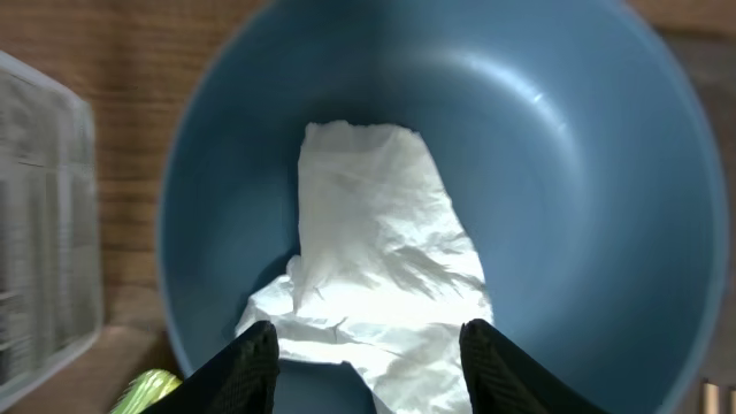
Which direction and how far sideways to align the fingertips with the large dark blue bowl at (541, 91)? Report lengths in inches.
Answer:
right 3.0 inches
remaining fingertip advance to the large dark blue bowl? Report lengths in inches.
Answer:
3.9 inches
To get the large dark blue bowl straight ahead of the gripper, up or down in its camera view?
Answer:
up
